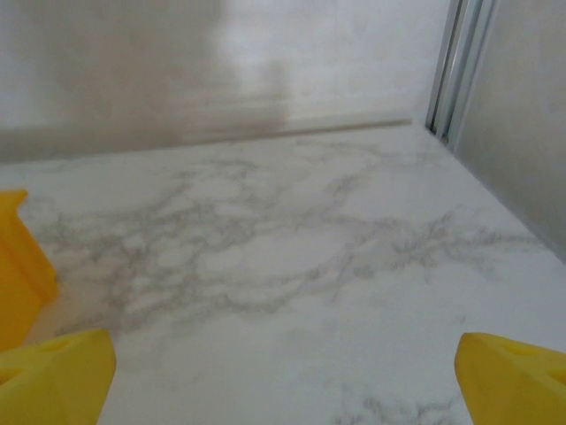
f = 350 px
Which object lies further away from the lens, the yellow-orange container at (19, 266) or the spot at pixel (539, 63)?
Answer: spot at pixel (539, 63)
Of the spot at pixel (524, 288) and the spot at pixel (193, 60), which has the smaller depth?
Answer: spot at pixel (524, 288)
Let me know the depth of the spot at pixel (70, 24). I need it in millimetres.
Answer: 356
